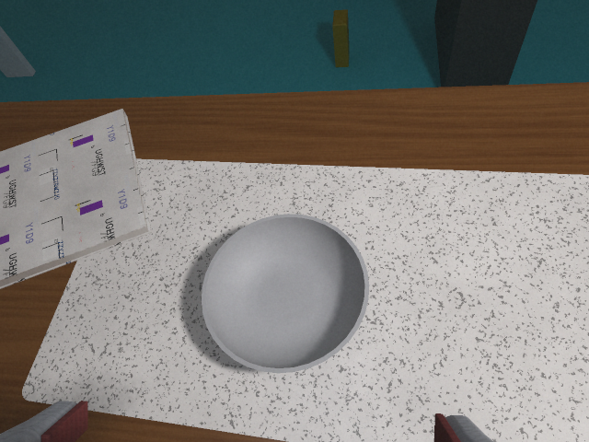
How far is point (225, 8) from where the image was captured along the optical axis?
2.16 metres

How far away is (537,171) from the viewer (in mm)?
374

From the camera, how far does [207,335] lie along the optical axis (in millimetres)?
340

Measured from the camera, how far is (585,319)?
0.31m

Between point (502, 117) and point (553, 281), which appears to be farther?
point (502, 117)

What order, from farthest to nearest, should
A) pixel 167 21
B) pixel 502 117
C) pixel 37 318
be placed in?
pixel 167 21
pixel 502 117
pixel 37 318

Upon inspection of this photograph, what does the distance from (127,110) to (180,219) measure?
6.48 inches

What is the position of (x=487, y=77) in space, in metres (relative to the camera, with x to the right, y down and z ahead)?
(0.670, -0.498, 1.562)

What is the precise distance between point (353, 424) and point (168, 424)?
0.13 metres

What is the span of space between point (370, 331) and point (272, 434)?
0.10 m

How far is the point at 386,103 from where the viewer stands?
436mm

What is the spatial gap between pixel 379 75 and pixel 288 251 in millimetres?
1586

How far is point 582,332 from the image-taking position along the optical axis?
30.4 centimetres

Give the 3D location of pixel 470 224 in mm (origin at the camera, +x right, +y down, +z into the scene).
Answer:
(140, 3, 357)

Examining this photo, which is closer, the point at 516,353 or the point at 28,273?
the point at 516,353

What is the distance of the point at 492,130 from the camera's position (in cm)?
40.2

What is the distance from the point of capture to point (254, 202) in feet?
1.30

